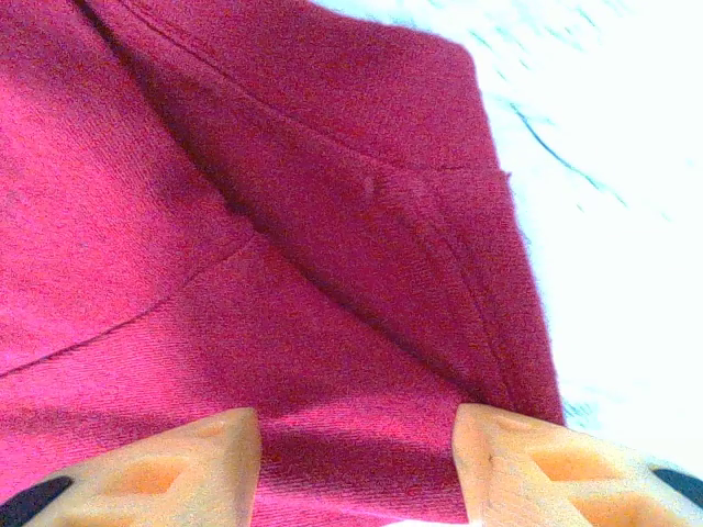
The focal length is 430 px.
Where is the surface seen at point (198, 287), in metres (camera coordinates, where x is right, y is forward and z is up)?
(-0.036, 0.097, -0.005)

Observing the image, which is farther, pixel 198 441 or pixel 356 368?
pixel 356 368

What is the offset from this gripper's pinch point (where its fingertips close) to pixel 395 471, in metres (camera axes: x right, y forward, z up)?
(0.008, 0.003, -0.012)

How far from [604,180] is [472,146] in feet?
0.083

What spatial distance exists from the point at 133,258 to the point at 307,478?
6.3 cm

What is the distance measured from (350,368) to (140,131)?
0.224ft

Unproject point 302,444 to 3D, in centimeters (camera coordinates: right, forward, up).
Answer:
(-1.2, 9.9, -4.2)

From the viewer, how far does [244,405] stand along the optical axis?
100 mm

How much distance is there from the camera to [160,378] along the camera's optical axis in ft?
0.333

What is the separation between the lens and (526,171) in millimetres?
82

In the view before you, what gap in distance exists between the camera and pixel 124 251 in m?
0.096

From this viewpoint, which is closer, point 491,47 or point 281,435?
point 491,47

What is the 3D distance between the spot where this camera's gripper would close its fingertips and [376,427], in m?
0.006

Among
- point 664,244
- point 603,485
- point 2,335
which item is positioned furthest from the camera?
point 2,335

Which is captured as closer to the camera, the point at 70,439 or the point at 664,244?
the point at 664,244

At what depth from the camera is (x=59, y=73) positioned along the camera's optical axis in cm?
8.7

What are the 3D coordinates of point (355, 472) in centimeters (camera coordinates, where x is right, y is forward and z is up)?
(0.0, 9.7, -4.8)

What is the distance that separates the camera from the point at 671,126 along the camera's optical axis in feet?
0.250

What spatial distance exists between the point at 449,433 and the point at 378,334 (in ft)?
0.090

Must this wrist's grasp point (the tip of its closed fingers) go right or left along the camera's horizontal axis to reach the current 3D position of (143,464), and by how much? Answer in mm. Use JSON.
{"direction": "left", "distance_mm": 36}

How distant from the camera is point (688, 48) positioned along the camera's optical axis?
0.073 m

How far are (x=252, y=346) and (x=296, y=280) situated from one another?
18mm

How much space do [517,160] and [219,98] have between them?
2.39 inches

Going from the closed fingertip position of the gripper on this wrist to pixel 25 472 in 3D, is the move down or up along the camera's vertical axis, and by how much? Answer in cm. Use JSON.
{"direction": "down", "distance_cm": 1.8}

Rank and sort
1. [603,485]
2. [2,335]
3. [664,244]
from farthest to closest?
[2,335] → [664,244] → [603,485]

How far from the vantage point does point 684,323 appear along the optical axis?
3.28 inches

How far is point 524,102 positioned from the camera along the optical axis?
7.9cm
